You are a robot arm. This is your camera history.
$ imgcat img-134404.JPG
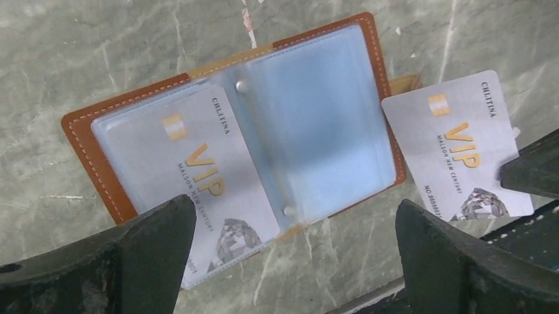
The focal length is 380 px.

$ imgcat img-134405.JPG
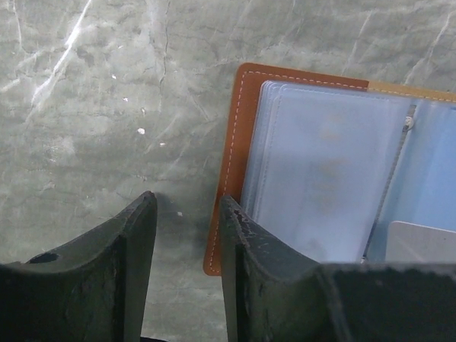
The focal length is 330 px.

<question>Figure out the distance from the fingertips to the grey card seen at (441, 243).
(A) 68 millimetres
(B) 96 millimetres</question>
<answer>B</answer>
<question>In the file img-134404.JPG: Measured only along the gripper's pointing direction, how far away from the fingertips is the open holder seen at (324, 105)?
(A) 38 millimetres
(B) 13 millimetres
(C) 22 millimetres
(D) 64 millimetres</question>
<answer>D</answer>
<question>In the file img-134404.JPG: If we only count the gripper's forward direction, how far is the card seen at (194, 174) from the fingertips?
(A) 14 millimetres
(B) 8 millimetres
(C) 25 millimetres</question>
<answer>C</answer>
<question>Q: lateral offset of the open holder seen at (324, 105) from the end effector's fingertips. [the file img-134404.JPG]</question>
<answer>right: 13 millimetres</answer>
